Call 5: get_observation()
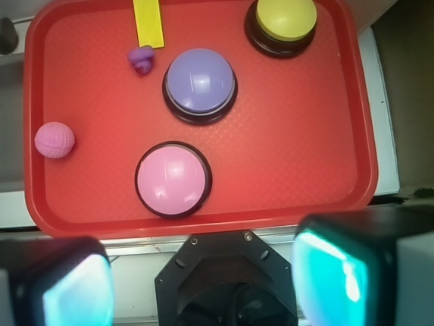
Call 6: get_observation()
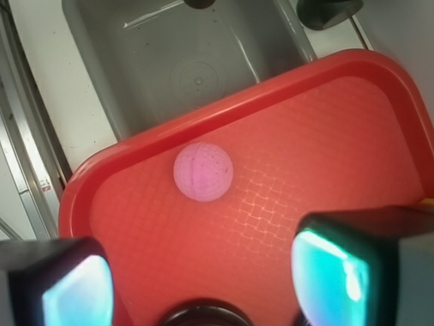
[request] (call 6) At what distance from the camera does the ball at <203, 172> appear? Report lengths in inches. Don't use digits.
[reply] six inches
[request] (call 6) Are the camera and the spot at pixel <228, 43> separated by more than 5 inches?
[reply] yes
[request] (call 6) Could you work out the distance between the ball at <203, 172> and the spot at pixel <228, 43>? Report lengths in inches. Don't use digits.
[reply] five inches
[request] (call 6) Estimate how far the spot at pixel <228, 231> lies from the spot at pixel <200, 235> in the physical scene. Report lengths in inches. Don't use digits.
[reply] one inch
